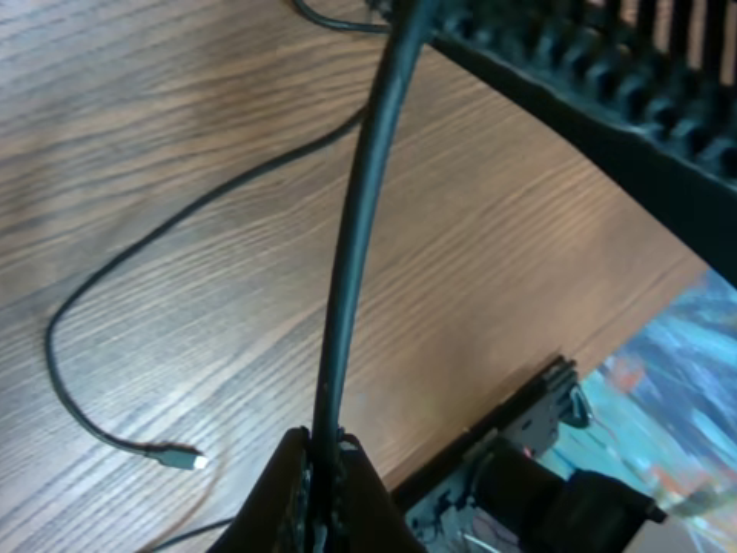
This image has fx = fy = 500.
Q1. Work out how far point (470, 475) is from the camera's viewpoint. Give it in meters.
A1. 0.450

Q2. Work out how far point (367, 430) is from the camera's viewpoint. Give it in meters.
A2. 0.410

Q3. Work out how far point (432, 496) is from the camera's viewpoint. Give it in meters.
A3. 0.433

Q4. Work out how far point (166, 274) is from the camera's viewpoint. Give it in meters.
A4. 0.282

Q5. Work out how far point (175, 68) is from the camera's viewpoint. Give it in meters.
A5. 0.260

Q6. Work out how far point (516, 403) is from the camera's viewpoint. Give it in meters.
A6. 0.507

